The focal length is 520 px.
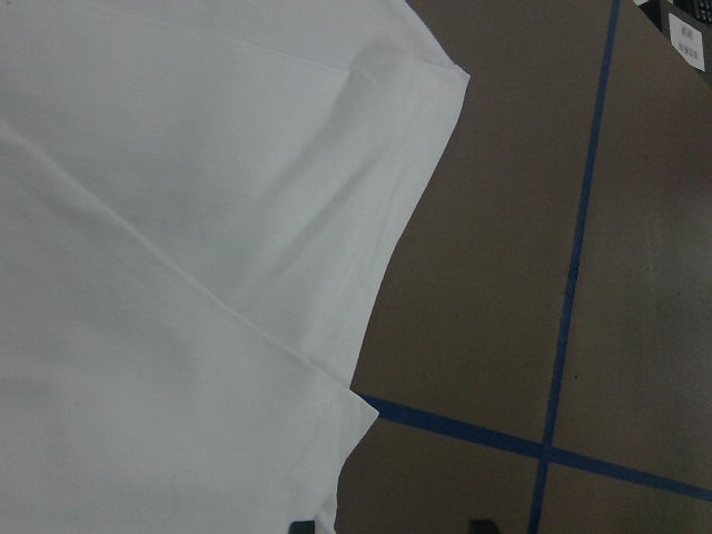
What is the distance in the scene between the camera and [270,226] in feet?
0.79

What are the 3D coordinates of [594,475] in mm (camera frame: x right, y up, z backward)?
(172, -148, -372)

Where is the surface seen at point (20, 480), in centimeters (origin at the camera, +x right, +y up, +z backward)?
(-11.8, -7.4, -18.1)

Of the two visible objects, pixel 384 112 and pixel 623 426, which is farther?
pixel 623 426

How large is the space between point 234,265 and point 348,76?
121mm

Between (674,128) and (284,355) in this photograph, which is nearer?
(284,355)

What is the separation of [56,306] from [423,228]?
18.9 centimetres

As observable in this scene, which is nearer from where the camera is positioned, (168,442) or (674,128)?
(168,442)

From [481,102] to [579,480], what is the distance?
10.56 inches

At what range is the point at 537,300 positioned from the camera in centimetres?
35.2

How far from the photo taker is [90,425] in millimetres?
194

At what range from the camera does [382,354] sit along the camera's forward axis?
0.909ft

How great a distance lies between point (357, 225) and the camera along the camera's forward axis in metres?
0.27

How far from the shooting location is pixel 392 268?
0.935ft

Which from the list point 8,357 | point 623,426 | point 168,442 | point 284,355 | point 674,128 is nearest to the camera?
point 8,357

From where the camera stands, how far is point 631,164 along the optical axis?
17.18 inches

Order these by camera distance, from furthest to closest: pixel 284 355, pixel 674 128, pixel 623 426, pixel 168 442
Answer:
pixel 674 128 → pixel 623 426 → pixel 284 355 → pixel 168 442

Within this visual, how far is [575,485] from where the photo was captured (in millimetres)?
359

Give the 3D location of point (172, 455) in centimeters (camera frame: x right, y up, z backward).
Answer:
(-7.5, -7.5, -21.0)

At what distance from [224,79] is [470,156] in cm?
16.1

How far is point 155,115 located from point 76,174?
4.1cm

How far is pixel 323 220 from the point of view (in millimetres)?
256

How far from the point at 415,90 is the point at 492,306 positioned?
0.14 m
